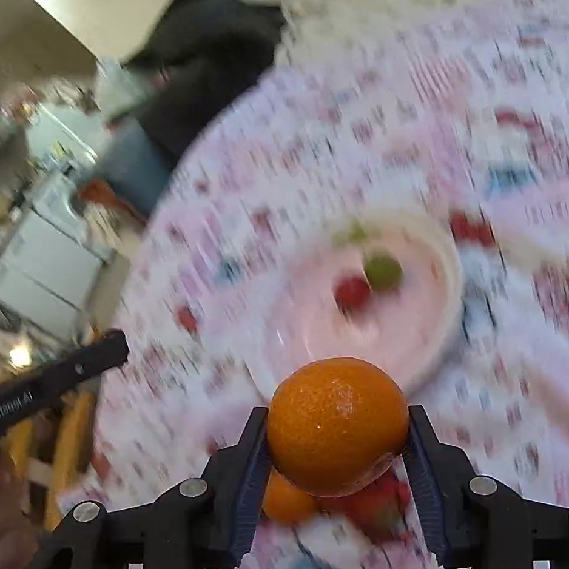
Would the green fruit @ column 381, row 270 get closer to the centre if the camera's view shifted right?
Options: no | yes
yes

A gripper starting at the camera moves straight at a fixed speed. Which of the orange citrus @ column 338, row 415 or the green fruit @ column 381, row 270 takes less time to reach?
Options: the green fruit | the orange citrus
the orange citrus

